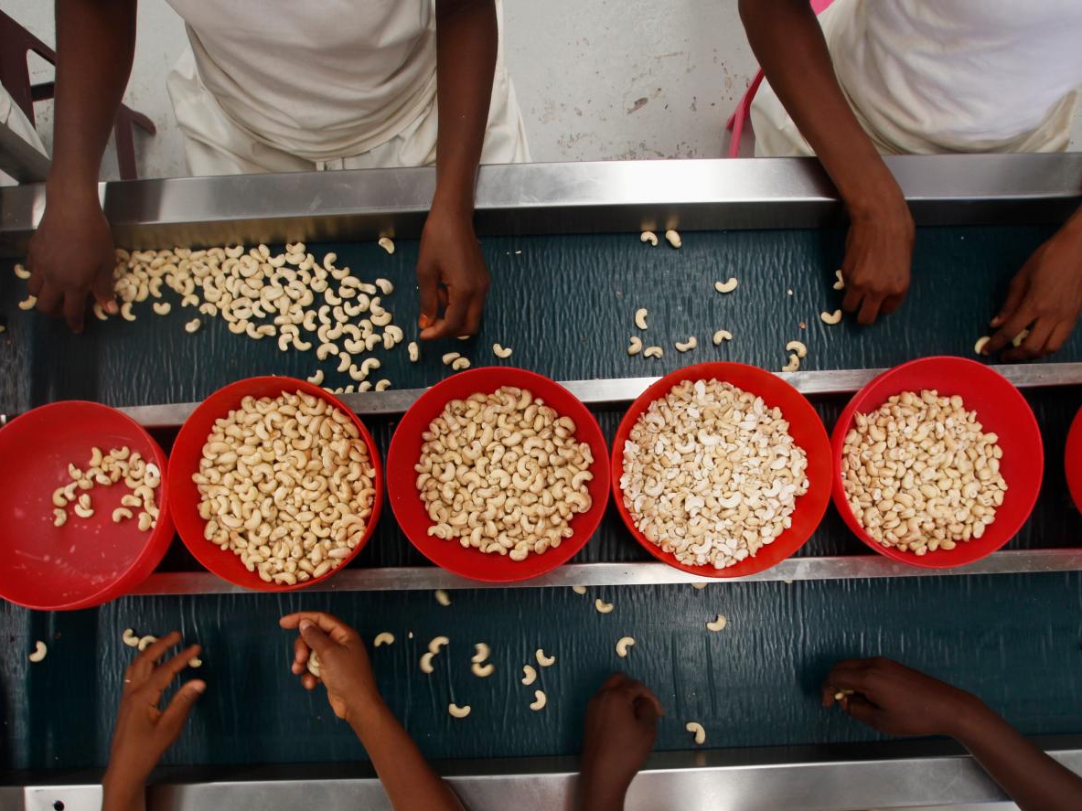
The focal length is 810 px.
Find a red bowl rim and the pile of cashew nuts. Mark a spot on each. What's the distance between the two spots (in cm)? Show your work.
Red bowl rim: pixel (460, 391), depth ≈ 94.4 cm
Pile of cashew nuts: pixel (286, 485), depth ≈ 91.5 cm
Difference in the image plane ≈ 22.0 cm
Depth difference = 94.4 - 91.5 = 2.9 cm
Total distance = √(difference in the image plane² + depth difference²) = √(22.0² + 2.9²) = 22.2 cm
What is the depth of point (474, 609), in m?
1.021
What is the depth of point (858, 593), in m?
1.032
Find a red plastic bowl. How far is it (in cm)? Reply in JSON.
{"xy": [800, 433], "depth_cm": 94.4}
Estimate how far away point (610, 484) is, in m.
0.903
